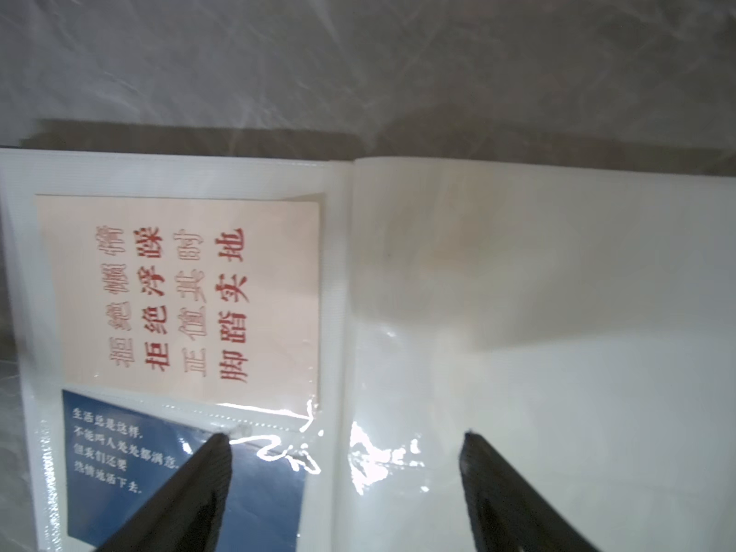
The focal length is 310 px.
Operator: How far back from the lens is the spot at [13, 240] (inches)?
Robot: Along the camera's viewing axis, the spot at [13, 240] is 6.1 inches out.
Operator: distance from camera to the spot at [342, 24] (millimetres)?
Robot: The z-distance from the camera to the spot at [342, 24] is 131 millimetres.
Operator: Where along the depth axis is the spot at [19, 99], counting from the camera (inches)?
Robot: The range from the camera to the spot at [19, 99] is 5.8 inches.
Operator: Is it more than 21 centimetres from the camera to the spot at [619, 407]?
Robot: no
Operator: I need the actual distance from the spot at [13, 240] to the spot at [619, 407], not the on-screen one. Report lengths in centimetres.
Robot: The spot at [13, 240] and the spot at [619, 407] sit about 31.1 centimetres from each other.
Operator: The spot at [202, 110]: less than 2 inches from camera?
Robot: no
